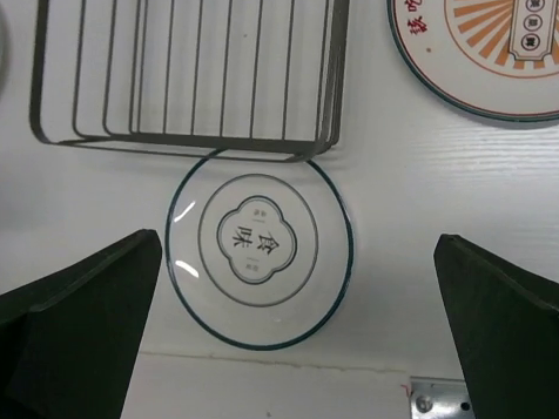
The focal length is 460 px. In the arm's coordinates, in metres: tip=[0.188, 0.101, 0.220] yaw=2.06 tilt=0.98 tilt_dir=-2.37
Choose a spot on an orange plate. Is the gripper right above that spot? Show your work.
Orange plate: at (533, 4)
Where the gripper would land: (410, 222)
Offset right in the image ≈ 0.094 m
Offset up in the image ≈ 0.160 m
Image right, in the arm's axes = (cos(yaw), sin(yaw)) = (cos(2.06), sin(2.06)) = (-0.470, 0.883)
Image up, in the arm's axes = (-sin(yaw), cos(yaw)) = (-0.883, -0.470)
Move = offset right × image right + offset up × image up = 0.094 × (-0.470, 0.883) + 0.160 × (-0.883, -0.470) = (-0.185, 0.008) m
New position = tip + move = (0.188, 0.101) + (-0.185, 0.008) = (0.003, 0.109) m
Distance to move = √((-0.185)² + 0.008²) = 0.185 m
Lined up (within 0.02 m)? 0.185 ≥ 0.02, so no
